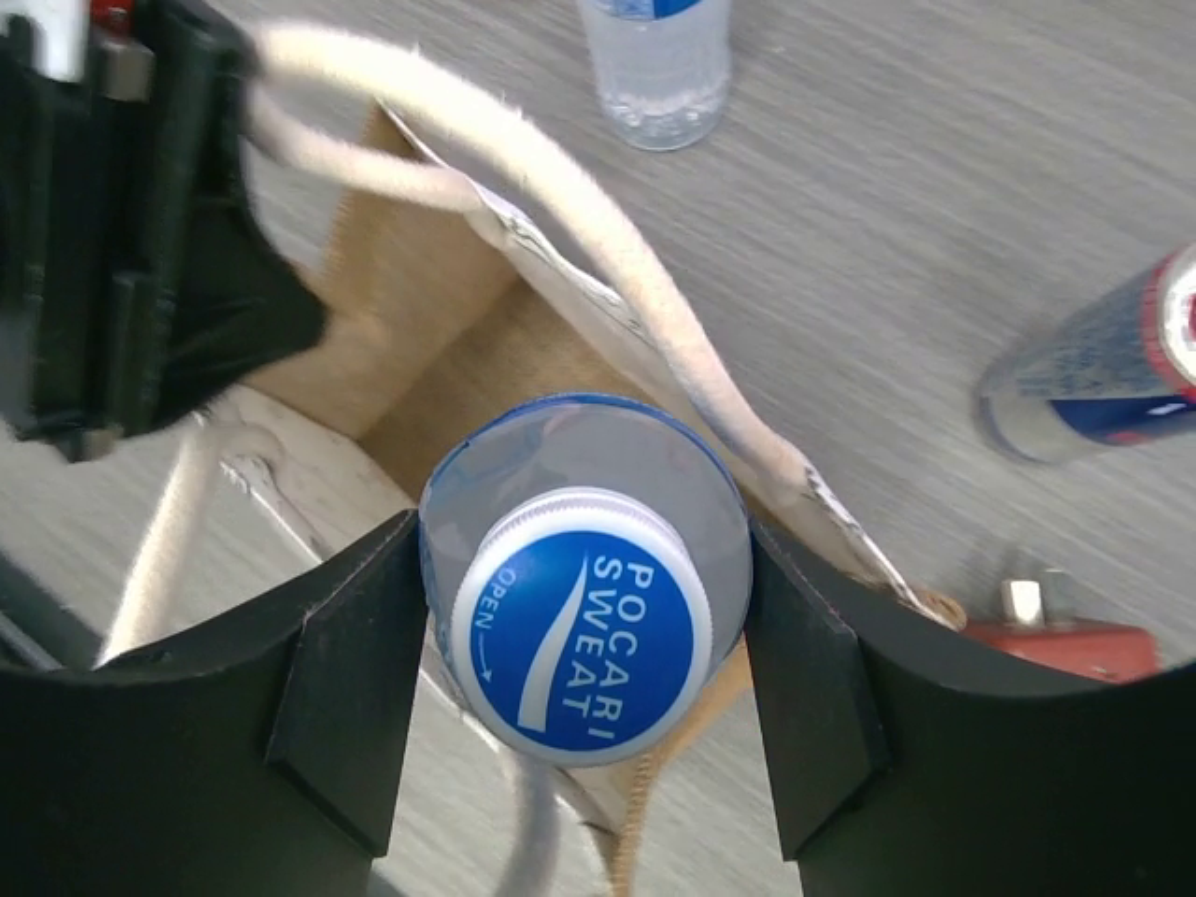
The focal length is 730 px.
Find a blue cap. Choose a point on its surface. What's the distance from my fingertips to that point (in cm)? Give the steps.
Where the fingertips would meet: pixel (587, 536), depth ~ 14.9 cm
Blue cap: pixel (580, 630), depth ~ 10.2 cm
Ahead = object depth - fingertip depth = 10.2 - 14.9 = -4.7 cm
Right of the fingertips ~ 0.0 cm
Down from the fingertips ~ 0.7 cm
Straight-line distance = sqrt(ahead**2 + right**2 + down**2) = sqrt((-4.7)**2 + 0.0**2 + 0.7**2) = 4.8 cm
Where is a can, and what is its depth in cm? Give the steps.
Pixel: (1103, 384)
Edges: (1075, 315), (1151, 439)
Apparent size = sqrt((1151 - 1075)**2 + (439 - 315)**2) = 145 px
True size ~ 4.7 cm
Depth = focal length * true size / apparent size = 730 * 4.7 / 145 = 23.7 cm
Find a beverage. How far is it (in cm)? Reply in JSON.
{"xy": [658, 51], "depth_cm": 28.6}
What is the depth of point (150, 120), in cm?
13.7
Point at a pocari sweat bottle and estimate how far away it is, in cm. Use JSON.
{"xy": [587, 550], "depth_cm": 10.0}
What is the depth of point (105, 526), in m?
0.374
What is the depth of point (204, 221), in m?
0.166
